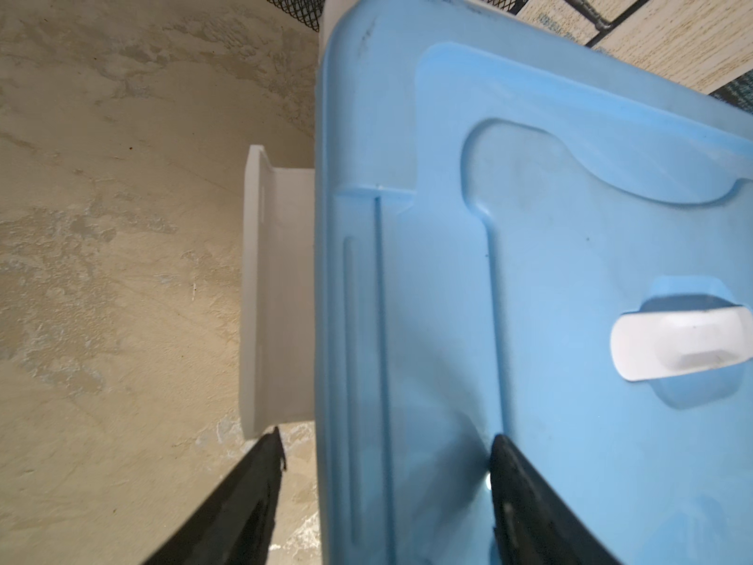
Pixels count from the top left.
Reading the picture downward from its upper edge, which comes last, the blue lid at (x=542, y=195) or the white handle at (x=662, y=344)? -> the white handle
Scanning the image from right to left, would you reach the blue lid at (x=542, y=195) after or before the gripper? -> before
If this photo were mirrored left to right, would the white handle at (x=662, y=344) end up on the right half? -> no
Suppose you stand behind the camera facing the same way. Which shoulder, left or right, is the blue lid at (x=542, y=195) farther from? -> left
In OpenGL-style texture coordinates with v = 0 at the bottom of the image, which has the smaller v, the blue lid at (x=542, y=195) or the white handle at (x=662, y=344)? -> the white handle
